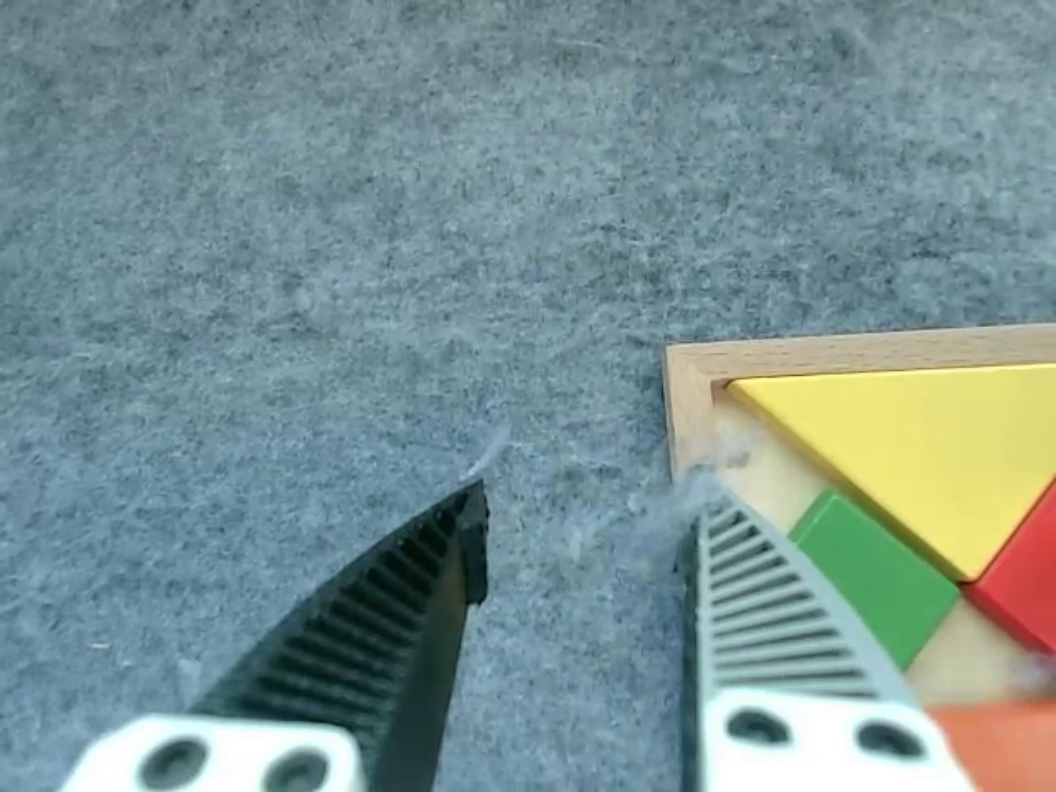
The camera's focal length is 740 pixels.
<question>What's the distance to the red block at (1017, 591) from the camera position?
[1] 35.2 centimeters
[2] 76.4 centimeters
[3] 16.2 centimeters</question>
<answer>3</answer>
